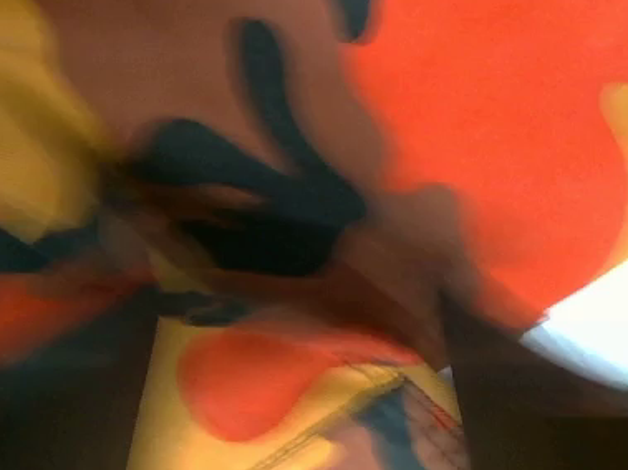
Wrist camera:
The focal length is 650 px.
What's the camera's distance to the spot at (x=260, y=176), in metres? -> Roughly 0.129 metres
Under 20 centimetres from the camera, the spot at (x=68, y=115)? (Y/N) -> Y
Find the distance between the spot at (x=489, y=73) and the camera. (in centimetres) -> Roughly 12.4 centimetres
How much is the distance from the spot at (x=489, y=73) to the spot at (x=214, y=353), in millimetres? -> Roughly 81 millimetres
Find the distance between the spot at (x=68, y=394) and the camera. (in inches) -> Roughly 2.9 inches
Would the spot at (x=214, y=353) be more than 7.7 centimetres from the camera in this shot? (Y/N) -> Y
